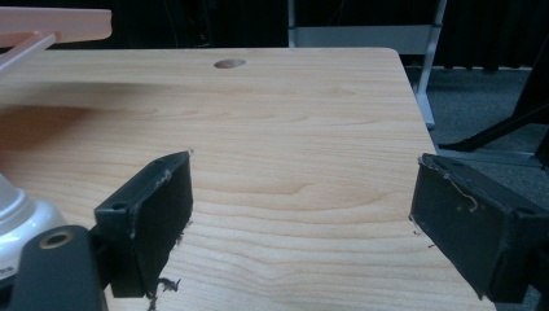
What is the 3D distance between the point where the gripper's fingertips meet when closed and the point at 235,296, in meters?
0.071

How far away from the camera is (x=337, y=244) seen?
6.12 inches

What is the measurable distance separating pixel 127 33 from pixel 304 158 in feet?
5.984

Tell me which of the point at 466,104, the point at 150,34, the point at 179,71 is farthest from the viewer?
the point at 150,34

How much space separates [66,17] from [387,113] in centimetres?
36.8

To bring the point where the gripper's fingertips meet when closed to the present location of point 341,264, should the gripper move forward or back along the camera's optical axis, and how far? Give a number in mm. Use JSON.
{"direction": "forward", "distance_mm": 33}

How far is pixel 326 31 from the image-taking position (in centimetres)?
129.8

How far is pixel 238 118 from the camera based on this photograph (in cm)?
28.6

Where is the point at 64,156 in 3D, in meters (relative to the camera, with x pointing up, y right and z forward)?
(-0.001, -0.187, 0.249)

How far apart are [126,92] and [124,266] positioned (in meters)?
0.354

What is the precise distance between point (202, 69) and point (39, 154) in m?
0.237

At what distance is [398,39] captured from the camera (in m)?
1.261

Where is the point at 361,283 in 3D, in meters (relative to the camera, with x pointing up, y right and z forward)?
(-0.062, 0.043, 0.136)

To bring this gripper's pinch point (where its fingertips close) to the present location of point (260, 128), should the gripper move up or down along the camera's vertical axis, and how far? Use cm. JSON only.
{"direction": "up", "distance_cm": 3.1}

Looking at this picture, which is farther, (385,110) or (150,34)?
(150,34)

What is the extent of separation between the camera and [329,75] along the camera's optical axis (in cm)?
36.6

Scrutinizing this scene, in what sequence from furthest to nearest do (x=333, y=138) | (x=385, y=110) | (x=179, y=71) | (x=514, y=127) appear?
(x=514, y=127) > (x=179, y=71) > (x=385, y=110) > (x=333, y=138)

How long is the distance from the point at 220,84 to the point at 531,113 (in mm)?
1191

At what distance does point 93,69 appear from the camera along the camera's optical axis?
1.508 feet

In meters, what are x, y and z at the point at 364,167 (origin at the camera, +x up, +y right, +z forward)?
(-0.009, 0.067, 0.208)

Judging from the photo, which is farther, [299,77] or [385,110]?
[299,77]

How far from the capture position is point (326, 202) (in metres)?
0.181

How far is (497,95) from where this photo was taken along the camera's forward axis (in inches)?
58.59

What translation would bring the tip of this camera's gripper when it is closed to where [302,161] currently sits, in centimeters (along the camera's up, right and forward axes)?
(0.2, 1.3, 10.7)

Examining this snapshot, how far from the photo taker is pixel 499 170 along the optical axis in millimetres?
1048

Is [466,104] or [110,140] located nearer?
[110,140]

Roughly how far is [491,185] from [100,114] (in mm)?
354
